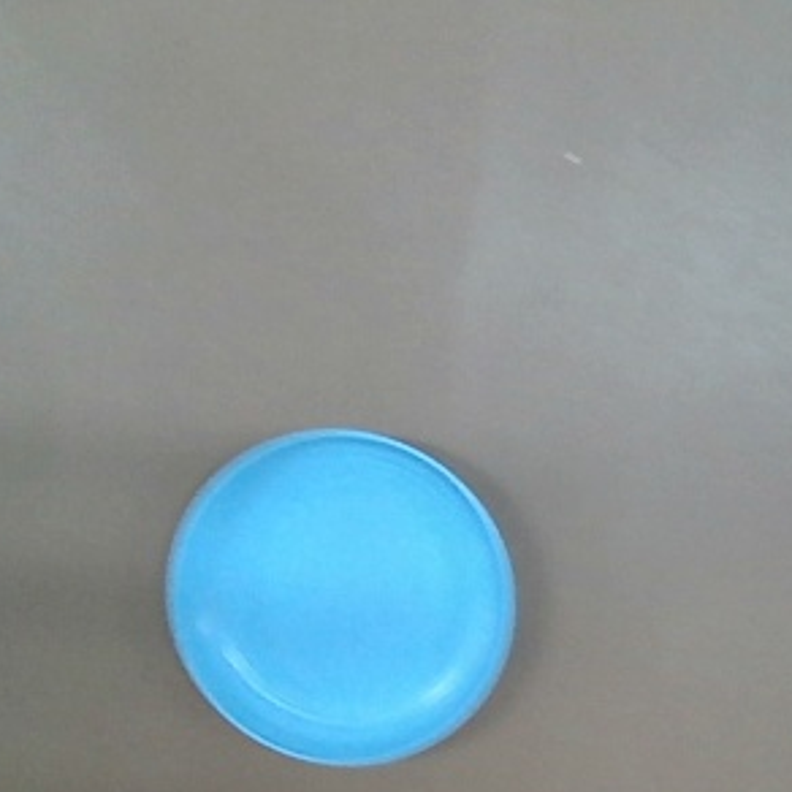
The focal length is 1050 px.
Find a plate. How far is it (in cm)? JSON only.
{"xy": [337, 579], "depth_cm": 61.8}
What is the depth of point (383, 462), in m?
0.601
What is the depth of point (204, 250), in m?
0.597
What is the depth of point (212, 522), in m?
0.603
